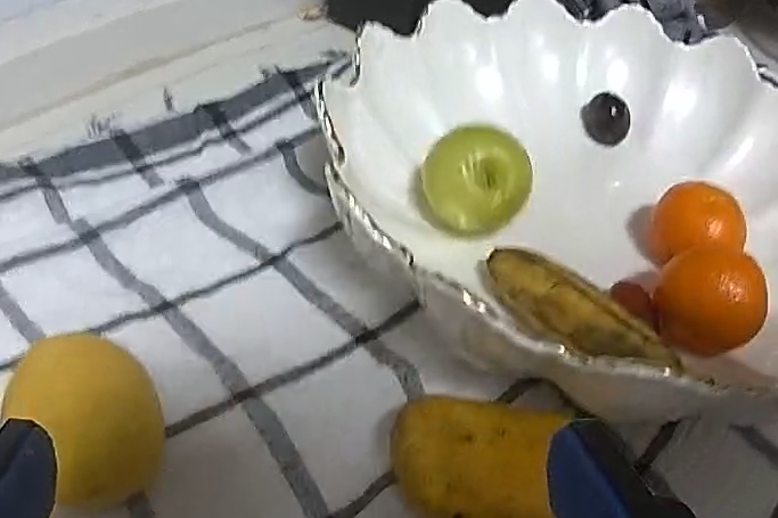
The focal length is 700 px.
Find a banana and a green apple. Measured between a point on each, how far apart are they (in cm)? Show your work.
Banana: at (572, 313), depth ~ 24.0 cm
Green apple: at (475, 179), depth ~ 28.8 cm
Gap in the image plane ~ 5.8 cm
Depth gap = 28.8 - 24.0 = 4.8 cm
Straight-line distance = sqrt(gap in the image plane**2 + depth gap**2) = sqrt(5.8**2 + 4.8**2) = 7.5 cm
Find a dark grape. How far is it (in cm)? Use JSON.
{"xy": [606, 120], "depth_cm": 35.9}
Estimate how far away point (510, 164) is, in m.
0.288
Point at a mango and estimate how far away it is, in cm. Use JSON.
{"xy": [475, 467], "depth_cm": 19.7}
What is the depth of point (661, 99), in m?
0.367
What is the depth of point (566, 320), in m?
0.241
